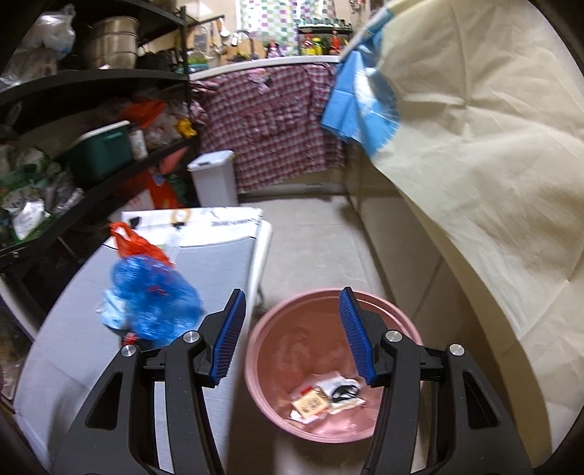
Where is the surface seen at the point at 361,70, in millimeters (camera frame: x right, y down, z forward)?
(210, -515, 516)

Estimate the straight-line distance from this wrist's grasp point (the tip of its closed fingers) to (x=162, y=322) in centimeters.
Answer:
22.1

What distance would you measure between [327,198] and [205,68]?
1316mm

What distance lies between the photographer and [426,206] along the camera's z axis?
25.3 centimetres

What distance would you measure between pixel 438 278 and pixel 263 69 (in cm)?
115.2

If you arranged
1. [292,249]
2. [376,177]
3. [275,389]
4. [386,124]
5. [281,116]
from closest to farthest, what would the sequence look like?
[275,389] < [386,124] < [376,177] < [292,249] < [281,116]

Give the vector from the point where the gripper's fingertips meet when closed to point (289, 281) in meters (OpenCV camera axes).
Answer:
(-0.011, 0.111, 0.653)

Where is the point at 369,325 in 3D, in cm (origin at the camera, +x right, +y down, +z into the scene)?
(3.2, 3.5, 8.4)

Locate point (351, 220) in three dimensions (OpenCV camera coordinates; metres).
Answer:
(0.293, -0.094, 1.076)

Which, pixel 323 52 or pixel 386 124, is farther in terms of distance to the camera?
pixel 323 52

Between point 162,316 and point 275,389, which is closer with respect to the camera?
point 162,316

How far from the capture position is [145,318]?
0.769 ft

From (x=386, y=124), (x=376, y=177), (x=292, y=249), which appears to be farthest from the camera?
(x=292, y=249)

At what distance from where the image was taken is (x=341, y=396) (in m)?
0.404

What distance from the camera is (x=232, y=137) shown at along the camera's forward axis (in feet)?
3.584

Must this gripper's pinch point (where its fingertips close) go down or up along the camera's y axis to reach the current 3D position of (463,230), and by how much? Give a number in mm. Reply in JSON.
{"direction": "up", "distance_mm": 46}

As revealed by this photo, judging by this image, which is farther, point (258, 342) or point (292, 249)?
point (292, 249)

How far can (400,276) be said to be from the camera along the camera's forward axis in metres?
0.510

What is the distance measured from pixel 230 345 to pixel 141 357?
0.038 metres

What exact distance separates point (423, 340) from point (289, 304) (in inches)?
11.40

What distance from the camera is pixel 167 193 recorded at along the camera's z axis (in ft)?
3.014

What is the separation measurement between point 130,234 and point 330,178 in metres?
1.154

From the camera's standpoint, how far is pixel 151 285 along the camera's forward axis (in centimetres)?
25.0

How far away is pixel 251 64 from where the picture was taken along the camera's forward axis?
87.4 cm

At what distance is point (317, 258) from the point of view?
0.871 metres

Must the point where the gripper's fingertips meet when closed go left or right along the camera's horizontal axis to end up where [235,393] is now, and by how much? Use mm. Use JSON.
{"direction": "left", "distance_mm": 62}

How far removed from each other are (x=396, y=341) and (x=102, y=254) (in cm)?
62.3
